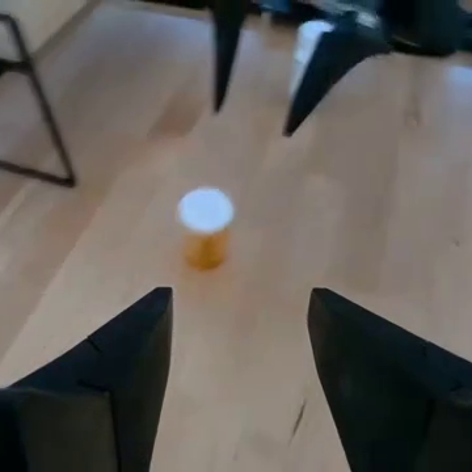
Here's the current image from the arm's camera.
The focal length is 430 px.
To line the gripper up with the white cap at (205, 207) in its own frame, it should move 0.8 centimetres to the left and 4.0 centimetres down.
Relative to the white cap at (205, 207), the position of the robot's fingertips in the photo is lower.
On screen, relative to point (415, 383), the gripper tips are higher.
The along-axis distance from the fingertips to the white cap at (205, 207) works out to 24.4 centimetres.
